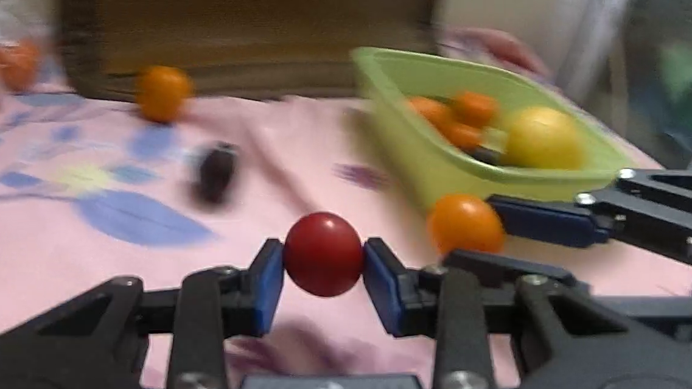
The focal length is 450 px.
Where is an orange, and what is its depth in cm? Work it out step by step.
Pixel: (165, 89)
Endpoints: (162, 122), (167, 66)
Size in pixels = sqrt((167 - 162)^2 + (122 - 66)^2) = 56 px
Real size: about 3.5 cm
Depth = focal length * real size / size in pixels = 450 * 3.5 / 56 = 28.1 cm
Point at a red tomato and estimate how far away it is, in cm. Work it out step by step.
Pixel: (324, 248)
Endpoints: (293, 224), (353, 284)
Size in pixels = sqrt((353 - 293)^2 + (284 - 224)^2) = 85 px
Real size: about 2.6 cm
Depth = focal length * real size / size in pixels = 450 * 2.6 / 85 = 13.8 cm
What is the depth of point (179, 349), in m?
0.067
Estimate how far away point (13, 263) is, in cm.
15.1
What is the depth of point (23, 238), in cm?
16.4
